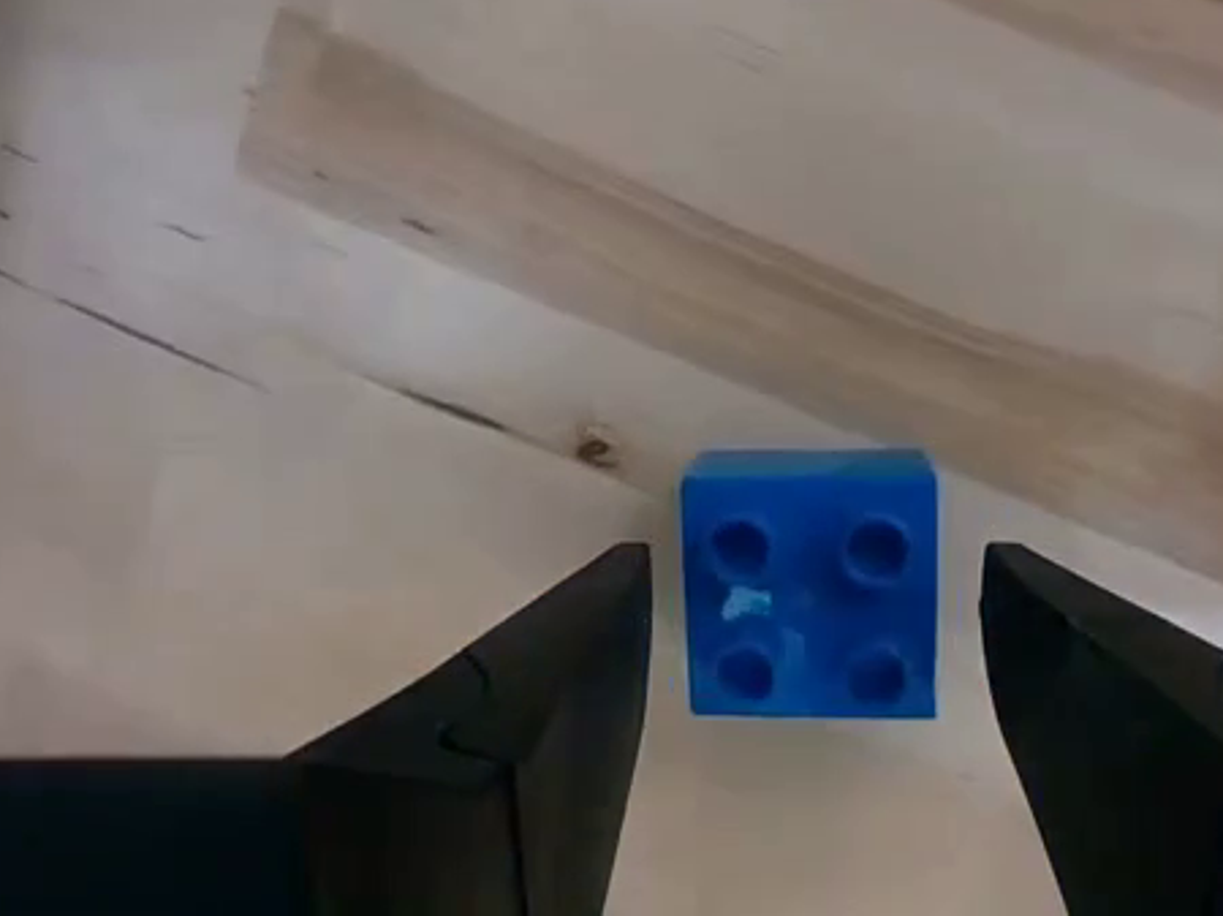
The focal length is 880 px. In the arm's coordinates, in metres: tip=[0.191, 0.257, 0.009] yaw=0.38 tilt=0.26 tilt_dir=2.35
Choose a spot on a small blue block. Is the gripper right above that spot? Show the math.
Small blue block: pixel (808, 523)
Spot straight below the gripper: (825, 588)
Error right in the image ≈ -0.003 m
Error up in the image ≈ 0.010 m
Image right, in the arm's axes = (cos(yaw), sin(yaw)) = (cos(0.38), sin(0.38)) = (0.929, 0.371)
Image up, in the arm's axes = (-sin(yaw), cos(yaw)) = (-0.371, 0.929)
Move = error right · image right + error up · image up = -0.003 · (0.929, 0.371) + 0.010 · (-0.371, 0.929) = (-0.006, 0.008) m
Goal = tip + move = (0.191, 0.257) + (-0.006, 0.008) = (0.185, 0.265) m
Distance to move = √((-0.006)² + 0.008²) = 0.010 m
Lined up (within 0.02 m)? 0.010 < 0.02, so yes
